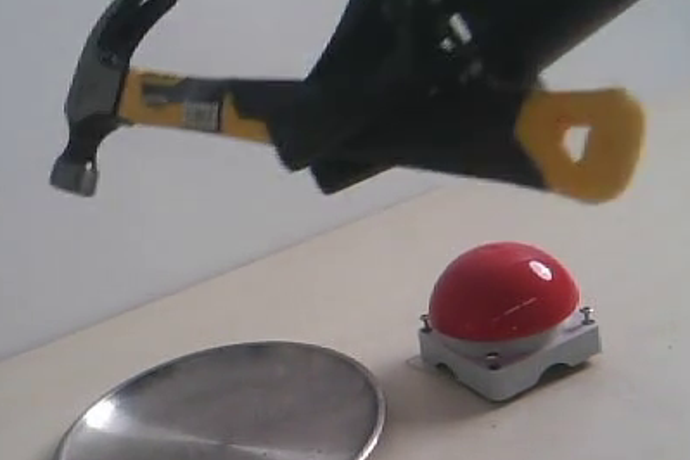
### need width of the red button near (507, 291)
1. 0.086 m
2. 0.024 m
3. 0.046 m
1. 0.086 m

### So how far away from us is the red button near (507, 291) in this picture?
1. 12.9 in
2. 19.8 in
2. 19.8 in

